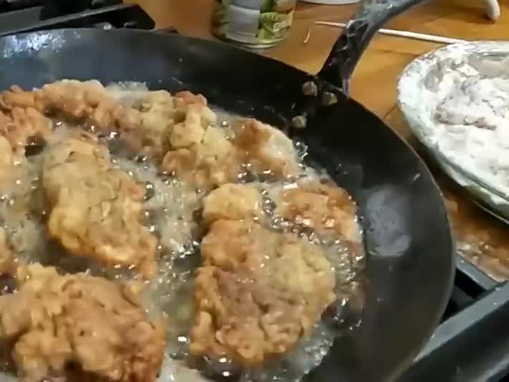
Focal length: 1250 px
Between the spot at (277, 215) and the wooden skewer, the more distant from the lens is the wooden skewer.
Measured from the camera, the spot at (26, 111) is 74.9 cm away.
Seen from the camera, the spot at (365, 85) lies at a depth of 88.9 cm.
